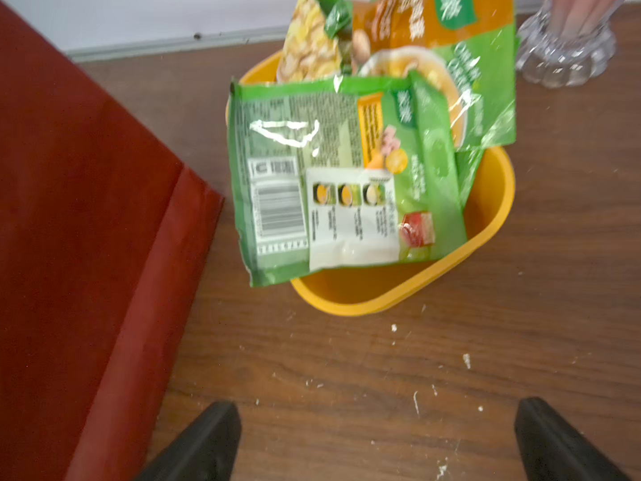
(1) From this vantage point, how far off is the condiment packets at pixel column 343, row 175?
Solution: roughly 20.7 centimeters
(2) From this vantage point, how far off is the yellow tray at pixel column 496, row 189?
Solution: roughly 21.5 centimeters
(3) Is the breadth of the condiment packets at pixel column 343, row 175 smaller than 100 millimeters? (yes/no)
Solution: no
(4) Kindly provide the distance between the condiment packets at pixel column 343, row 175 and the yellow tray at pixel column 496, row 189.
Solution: roughly 10.9 centimeters
